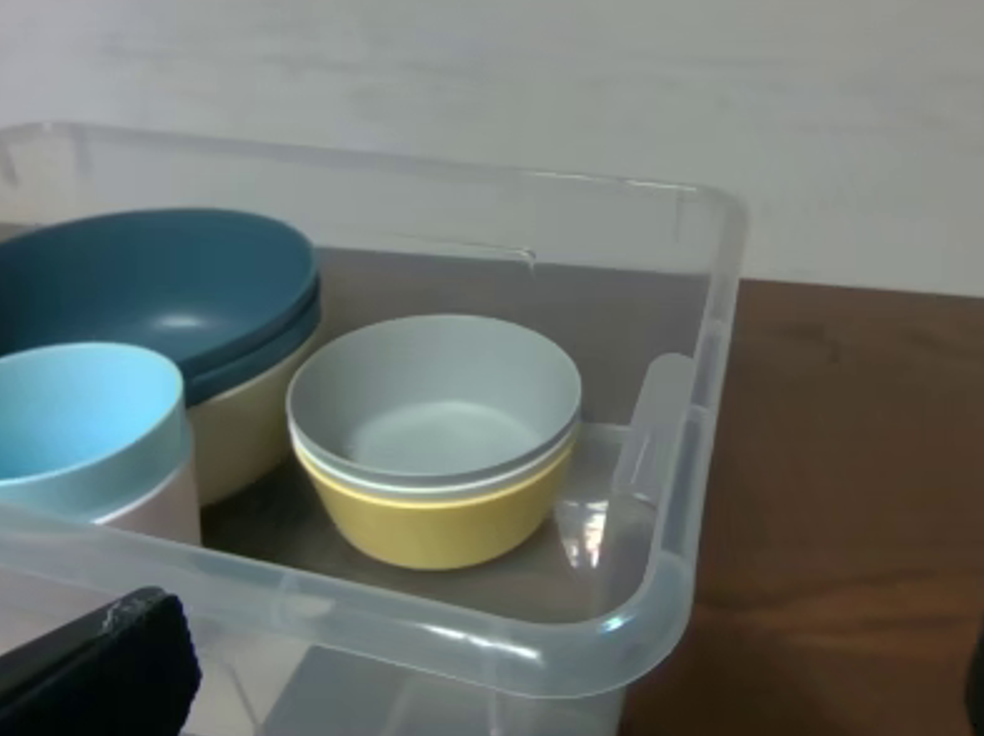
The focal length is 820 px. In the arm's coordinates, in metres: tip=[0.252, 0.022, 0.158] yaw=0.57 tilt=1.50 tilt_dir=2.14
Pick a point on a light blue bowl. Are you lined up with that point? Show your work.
Light blue bowl: at (51, 431)
Going straight down, the gripper lands: below the image
Gap right in the image: about -0.169 m
Gap up in the image: about 0.153 m
Image right, in the arm's axes = (cos(yaw), sin(yaw)) = (cos(0.57), sin(0.57)) = (0.842, 0.540)
Image up, in the arm's axes = (-sin(yaw), cos(yaw)) = (-0.540, 0.842)
Move = gap right * image right + gap up * image up = -0.169 * (0.842, 0.540) + 0.153 * (-0.540, 0.842) = (-0.225, 0.038) m
Target = tip + move = (0.252, 0.022) + (-0.225, 0.038) = (0.027, 0.060) m
Distance to move = sqrt((-0.225)^2 + 0.038^2) = 0.228 m
Lined up (within 0.02 m)? 0.228 >= 0.02, so no
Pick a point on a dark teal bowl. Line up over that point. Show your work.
Dark teal bowl: at (189, 284)
Going straight down, the gripper lands: below the image
Gap right in the image: about -0.187 m
Gap up in the image: about 0.301 m
Image right, in the arm's axes = (cos(yaw), sin(yaw)) = (cos(0.57), sin(0.57)) = (0.842, 0.540)
Image up, in the arm's axes = (-sin(yaw), cos(yaw)) = (-0.540, 0.842)
Move = gap right * image right + gap up * image up = -0.187 * (0.842, 0.540) + 0.301 * (-0.540, 0.842) = (-0.320, 0.152) m
Target = tip + move = (0.252, 0.022) + (-0.320, 0.152) = (-0.068, 0.174) m
Distance to move = sqrt((-0.320)^2 + 0.152^2) = 0.354 m
Already lined up (within 0.02 m)? 0.354 >= 0.02, so no
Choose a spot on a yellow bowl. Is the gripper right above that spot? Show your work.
Yellow bowl: at (411, 534)
Going straight down, the gripper lands: below the image
Gap right in the image: about -0.062 m
Gap up in the image: about 0.173 m
Image right, in the arm's axes = (cos(yaw), sin(yaw)) = (cos(0.57), sin(0.57)) = (0.842, 0.540)
Image up, in the arm's axes = (-sin(yaw), cos(yaw)) = (-0.540, 0.842)
Move = gap right * image right + gap up * image up = -0.062 * (0.842, 0.540) + 0.173 * (-0.540, 0.842) = (-0.146, 0.112) m
Target = tip + move = (0.252, 0.022) + (-0.146, 0.112) = (0.106, 0.134) m
Distance to move = sqrt((-0.146)^2 + 0.112^2) = 0.184 m
Lined up (within 0.02 m)? 0.184 >= 0.02, so no
